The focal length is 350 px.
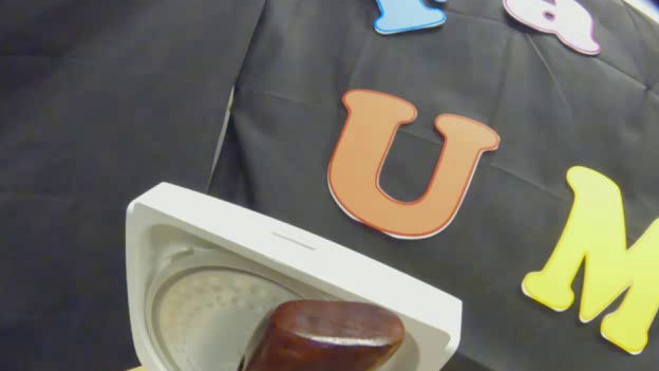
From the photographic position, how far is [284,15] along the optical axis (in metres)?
0.787

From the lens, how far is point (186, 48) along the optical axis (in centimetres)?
66.9

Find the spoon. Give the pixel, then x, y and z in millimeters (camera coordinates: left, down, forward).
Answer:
(306, 352), at (4, 39, 63)

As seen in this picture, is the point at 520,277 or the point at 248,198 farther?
the point at 248,198

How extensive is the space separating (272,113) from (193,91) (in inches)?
7.76

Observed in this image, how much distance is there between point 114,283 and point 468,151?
2.926 feet

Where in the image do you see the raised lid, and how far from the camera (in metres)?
(306,262), 0.172 metres

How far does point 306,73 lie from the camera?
2.559 ft

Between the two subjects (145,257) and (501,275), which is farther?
(501,275)

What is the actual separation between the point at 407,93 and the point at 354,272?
0.609 m

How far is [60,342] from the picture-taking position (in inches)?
26.15

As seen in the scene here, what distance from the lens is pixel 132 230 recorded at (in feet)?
0.616

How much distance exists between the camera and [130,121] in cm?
65.6

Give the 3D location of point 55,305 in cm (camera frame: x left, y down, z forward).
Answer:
(75.0, 34.3, 65.5)

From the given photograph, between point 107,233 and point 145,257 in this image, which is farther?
point 107,233

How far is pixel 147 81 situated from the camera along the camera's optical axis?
2.139 feet

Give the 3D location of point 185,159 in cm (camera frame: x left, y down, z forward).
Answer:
(33.9, -8.3, 76.7)

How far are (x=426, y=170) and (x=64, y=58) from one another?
919 mm

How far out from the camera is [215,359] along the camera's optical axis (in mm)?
214
